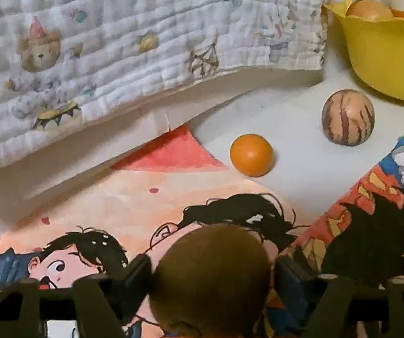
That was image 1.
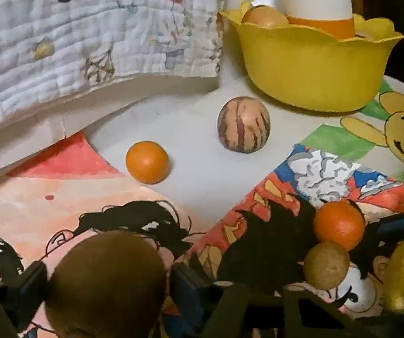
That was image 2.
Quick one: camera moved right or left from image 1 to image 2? Right.
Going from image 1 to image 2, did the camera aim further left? No.
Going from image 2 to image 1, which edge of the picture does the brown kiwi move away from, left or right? Left.
